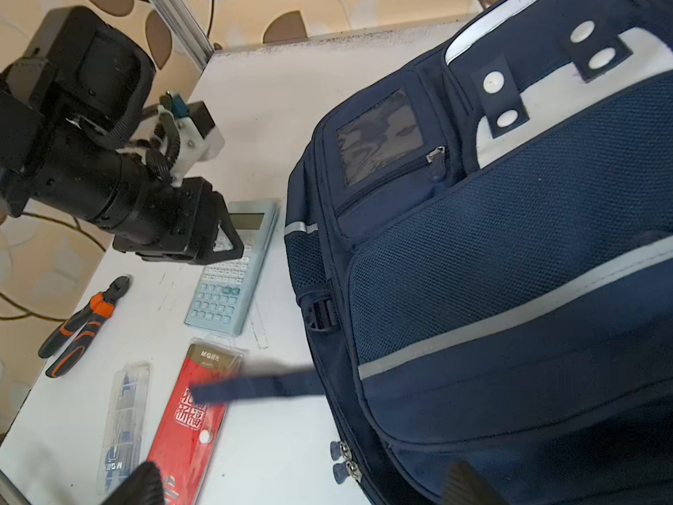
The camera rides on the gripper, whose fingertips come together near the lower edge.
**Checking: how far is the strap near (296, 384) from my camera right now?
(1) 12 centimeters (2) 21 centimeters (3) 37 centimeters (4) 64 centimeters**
3

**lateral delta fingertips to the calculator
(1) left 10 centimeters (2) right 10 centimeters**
1

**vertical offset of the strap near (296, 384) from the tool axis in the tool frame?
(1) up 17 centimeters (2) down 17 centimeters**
2

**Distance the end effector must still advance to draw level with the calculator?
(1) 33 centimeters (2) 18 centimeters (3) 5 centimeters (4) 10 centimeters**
1

